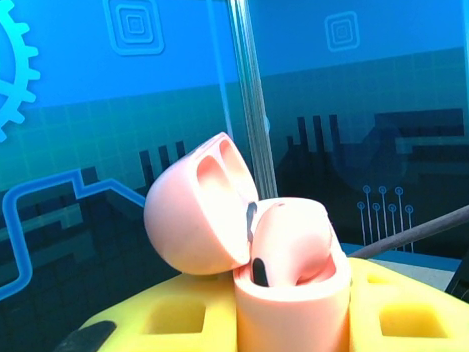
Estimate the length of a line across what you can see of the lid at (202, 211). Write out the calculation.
Actual size ≈ 2.0 cm
Opposite edges: (177, 161), (231, 269)
Apparent size = √((231 - 177)² + (269 - 161)²) = 121 px
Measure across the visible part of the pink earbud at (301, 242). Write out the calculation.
Actual size ≈ 1.4 cm
Opposite edges: (251, 242), (331, 242)
Apparent size = 331 - 251 = 80 px
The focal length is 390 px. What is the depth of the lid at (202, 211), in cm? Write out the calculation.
Depth = focal length × actual size / apparent size = 390 × 2.0 / 121 = 6.4 cm
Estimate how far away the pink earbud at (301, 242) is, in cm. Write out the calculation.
Depth = focal length × actual size / apparent size = 390 × 1.4 / 80 = 6.8 cm
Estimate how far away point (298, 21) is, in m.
0.87
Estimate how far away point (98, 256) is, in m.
0.67
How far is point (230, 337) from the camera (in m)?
0.06
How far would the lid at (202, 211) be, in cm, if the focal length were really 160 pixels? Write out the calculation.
Depth = focal length × actual size / apparent size = 160 × 2.0 / 121 = 2.6 cm
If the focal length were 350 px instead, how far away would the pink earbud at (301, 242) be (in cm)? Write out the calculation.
Depth = focal length × actual size / apparent size = 350 × 1.4 / 80 = 6.1 cm
